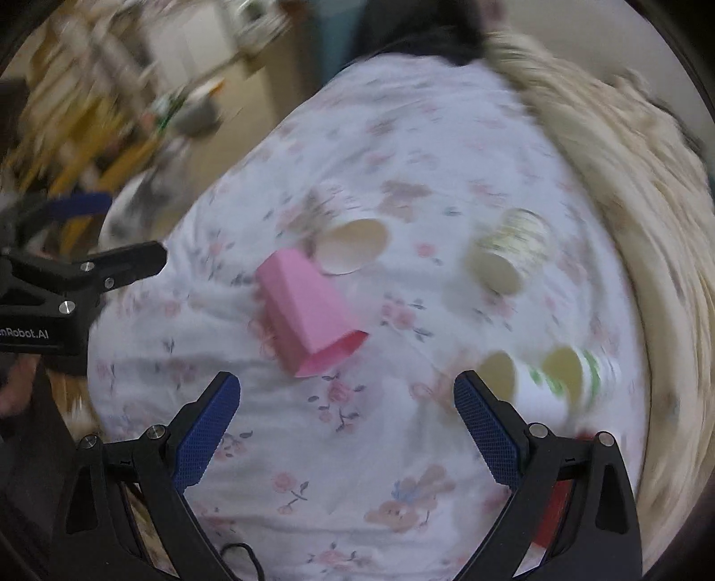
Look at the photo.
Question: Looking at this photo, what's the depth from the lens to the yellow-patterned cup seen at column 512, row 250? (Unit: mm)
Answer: 216 mm.

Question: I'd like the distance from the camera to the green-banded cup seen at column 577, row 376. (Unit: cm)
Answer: 16 cm.

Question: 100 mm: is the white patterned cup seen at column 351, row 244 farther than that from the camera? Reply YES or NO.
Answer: YES.

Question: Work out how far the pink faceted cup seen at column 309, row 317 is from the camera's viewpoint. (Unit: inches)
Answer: 8 in.

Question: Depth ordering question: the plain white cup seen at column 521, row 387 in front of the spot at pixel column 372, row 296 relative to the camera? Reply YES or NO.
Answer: YES.

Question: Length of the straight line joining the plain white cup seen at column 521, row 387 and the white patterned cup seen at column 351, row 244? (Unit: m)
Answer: 0.18 m.

